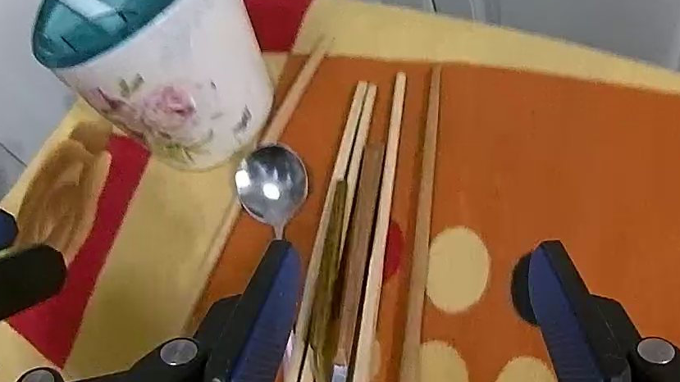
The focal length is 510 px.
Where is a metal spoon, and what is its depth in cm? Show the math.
Position in the image: (272, 174)
Edges: (248, 214), (299, 157)
Size in pixels = sqrt((299 - 248)^2 + (214 - 157)^2) = 76 px
True size: about 4.0 cm
Depth = focal length * true size / size in pixels = 510 * 4.0 / 76 = 26.8 cm
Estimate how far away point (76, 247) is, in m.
0.272
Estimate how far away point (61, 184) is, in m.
0.309
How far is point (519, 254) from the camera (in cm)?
22.2
